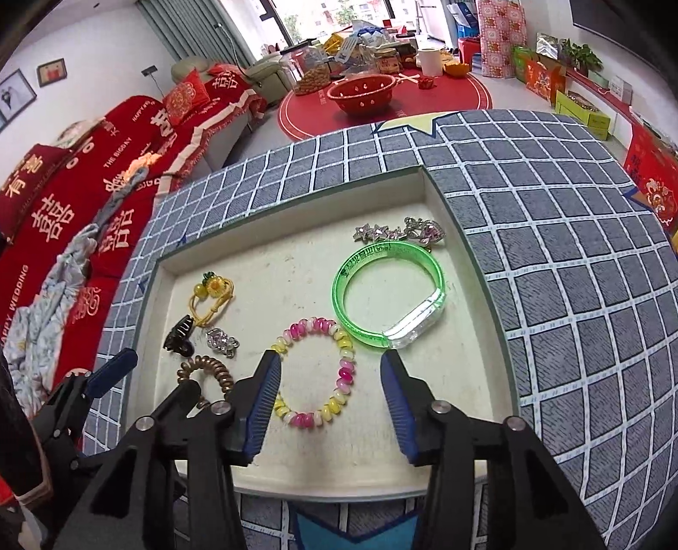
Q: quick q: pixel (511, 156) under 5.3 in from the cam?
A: No.
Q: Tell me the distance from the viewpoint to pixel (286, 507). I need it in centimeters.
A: It's about 11.8 cm away.
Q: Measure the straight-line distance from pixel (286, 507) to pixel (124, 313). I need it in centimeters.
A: Roughly 33.4 cm.
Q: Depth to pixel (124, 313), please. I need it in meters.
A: It's 0.284 m away.
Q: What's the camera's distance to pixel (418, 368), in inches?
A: Around 5.7 in.
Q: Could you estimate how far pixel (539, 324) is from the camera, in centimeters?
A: 13.3 cm or so.
